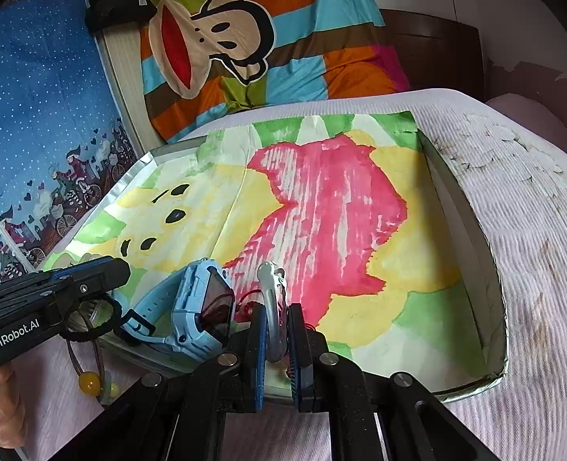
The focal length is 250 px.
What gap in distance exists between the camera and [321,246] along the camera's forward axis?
172 mm

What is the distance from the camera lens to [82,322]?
11.9 cm

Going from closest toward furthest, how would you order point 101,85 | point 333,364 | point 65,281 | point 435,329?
1. point 333,364
2. point 65,281
3. point 435,329
4. point 101,85

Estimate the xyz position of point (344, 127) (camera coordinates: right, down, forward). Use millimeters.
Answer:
(65, -110, 239)

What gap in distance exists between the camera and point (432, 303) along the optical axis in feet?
0.41

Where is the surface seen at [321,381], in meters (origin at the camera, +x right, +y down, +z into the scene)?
(0.013, 0.047, 0.066)

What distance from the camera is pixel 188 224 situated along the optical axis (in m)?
0.21

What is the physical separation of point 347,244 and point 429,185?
101 millimetres

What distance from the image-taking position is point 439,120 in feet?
0.77

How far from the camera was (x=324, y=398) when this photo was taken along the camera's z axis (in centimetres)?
6.0

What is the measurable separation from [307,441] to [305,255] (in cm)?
11.8

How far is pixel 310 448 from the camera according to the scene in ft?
0.26

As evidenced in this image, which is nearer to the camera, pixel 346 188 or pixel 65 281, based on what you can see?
pixel 65 281

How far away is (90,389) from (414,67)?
63.42 inches

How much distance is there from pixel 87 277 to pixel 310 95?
3.428ft

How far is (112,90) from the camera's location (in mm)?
822

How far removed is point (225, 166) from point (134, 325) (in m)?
0.20

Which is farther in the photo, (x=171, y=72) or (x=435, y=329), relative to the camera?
(x=171, y=72)

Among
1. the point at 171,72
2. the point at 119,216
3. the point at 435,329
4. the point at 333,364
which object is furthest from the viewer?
the point at 171,72

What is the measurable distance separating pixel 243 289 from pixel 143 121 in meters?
1.33

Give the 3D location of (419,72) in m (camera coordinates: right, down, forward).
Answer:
(0.768, -0.900, 1.002)

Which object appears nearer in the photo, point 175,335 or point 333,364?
point 333,364

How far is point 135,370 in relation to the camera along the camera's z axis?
0.394ft
